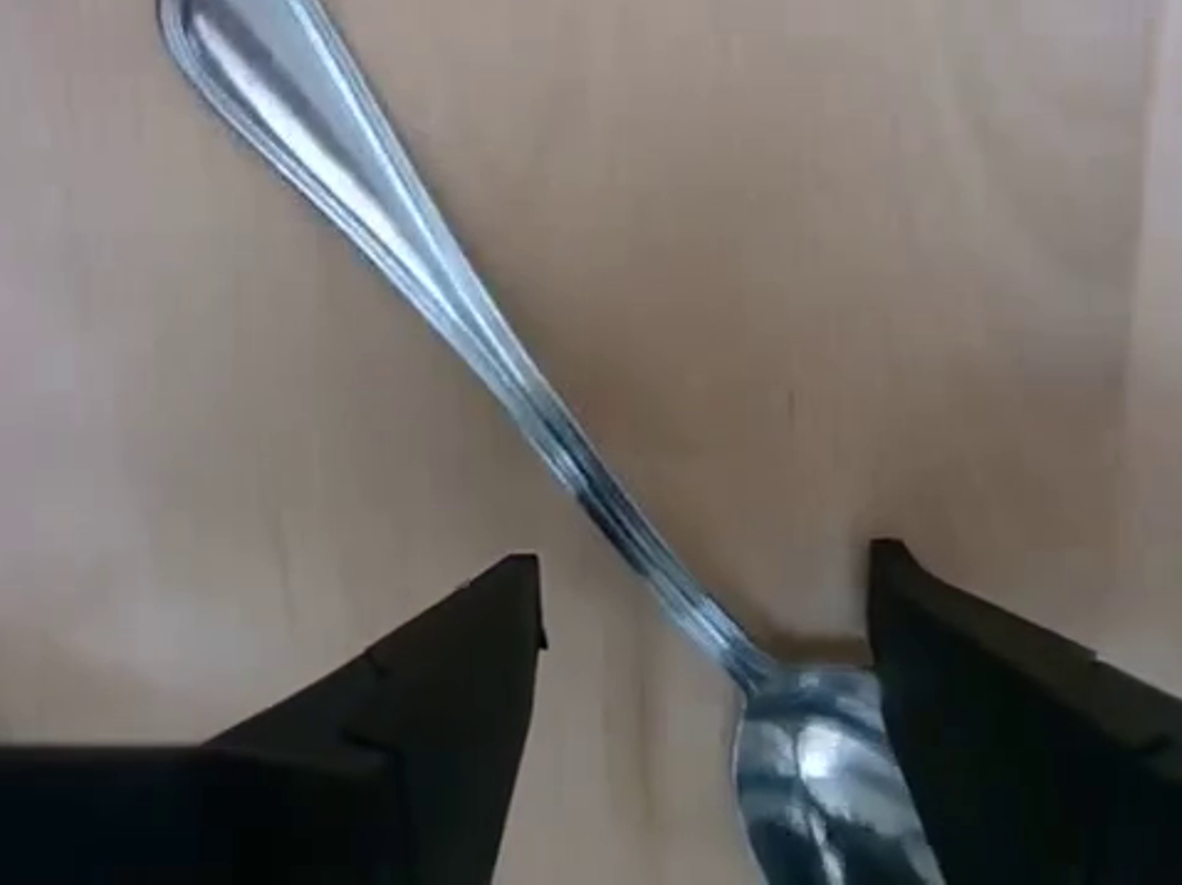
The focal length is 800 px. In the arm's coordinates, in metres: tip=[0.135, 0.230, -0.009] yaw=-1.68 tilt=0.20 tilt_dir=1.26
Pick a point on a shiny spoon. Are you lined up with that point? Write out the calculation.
Shiny spoon: pixel (258, 45)
Where the gripper would land: (710, 579)
Error right in the image: about -0.053 m
Error up in the image: about 0.067 m
Image right, in the arm's axes = (cos(yaw), sin(yaw)) = (cos(-1.68), sin(-1.68)) = (-0.109, -0.994)
Image up, in the arm's axes = (-sin(yaw), cos(yaw)) = (0.994, -0.109)
Move = error right * image right + error up * image up = -0.053 * (-0.109, -0.994) + 0.067 * (0.994, -0.109) = (0.072, 0.045) m
New position = tip + move = (0.135, 0.230) + (0.072, 0.045) = (0.207, 0.275) m
Length of the move = sqrt(0.072^2 + 0.045^2) = 0.085 m
Lined up (within 0.02 m)? 0.085 >= 0.02, so no
